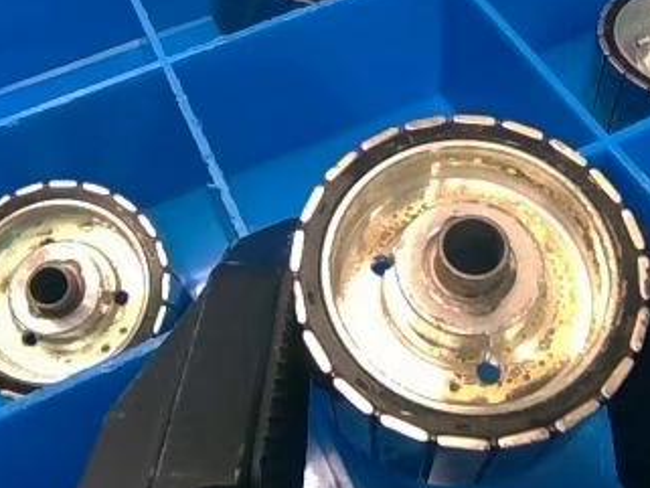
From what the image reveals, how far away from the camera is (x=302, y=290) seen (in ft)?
0.27

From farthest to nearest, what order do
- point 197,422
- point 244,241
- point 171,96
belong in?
point 171,96
point 244,241
point 197,422

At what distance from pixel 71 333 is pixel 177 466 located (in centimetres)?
7.2

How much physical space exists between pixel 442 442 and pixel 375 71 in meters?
0.10

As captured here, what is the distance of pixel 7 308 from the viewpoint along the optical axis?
5.25 inches

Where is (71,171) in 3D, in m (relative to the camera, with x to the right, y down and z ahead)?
(-0.046, -0.014, 0.148)

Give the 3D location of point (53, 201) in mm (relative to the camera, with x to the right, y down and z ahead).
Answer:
(-45, -7, 136)

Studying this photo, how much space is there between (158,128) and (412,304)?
3.23 inches

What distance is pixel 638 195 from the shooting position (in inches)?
4.76

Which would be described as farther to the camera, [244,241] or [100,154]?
[100,154]

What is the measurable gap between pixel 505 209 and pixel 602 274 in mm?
12

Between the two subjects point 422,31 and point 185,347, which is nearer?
point 185,347

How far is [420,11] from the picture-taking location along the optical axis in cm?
15.4

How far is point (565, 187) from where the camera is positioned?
0.09 meters

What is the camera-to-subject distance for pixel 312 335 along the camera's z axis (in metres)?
0.08

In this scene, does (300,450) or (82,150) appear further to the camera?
(82,150)

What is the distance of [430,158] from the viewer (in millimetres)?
89

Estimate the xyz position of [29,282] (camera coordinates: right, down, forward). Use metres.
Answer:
(-0.047, 0.006, 0.130)

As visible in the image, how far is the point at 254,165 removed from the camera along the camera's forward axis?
0.541 ft

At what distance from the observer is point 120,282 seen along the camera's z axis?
0.13m

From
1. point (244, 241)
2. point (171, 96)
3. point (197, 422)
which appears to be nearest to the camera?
point (197, 422)
